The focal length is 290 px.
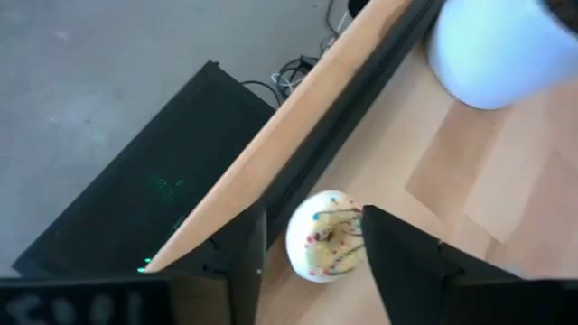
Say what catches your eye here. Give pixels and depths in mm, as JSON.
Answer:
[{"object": "white pot", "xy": [492, 54], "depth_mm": 183}, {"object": "whitish sprinkled donut", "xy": [327, 246], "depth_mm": 145}]

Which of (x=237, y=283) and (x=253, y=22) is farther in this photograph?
(x=253, y=22)

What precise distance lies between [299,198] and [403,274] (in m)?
0.088

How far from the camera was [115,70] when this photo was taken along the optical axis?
1029 mm

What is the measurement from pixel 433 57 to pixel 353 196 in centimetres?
12.4

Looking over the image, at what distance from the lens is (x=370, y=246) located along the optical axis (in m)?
0.098

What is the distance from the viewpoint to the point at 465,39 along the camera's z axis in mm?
192

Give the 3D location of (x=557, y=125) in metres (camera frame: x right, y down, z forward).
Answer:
(0.213, -0.031, 0.231)

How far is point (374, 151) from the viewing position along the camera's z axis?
192 millimetres

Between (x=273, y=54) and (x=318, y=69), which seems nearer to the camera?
(x=318, y=69)

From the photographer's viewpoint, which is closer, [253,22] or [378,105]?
[378,105]

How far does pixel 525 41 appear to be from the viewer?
6.53 inches

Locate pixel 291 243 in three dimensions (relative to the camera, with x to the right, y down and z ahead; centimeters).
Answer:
(0.0, 3.9, 14.5)

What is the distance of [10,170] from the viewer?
2.944 feet

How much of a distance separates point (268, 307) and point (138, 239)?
0.535 m

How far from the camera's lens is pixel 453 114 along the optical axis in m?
0.212

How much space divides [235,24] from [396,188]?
1.148 m

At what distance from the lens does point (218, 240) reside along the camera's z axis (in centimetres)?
7.3
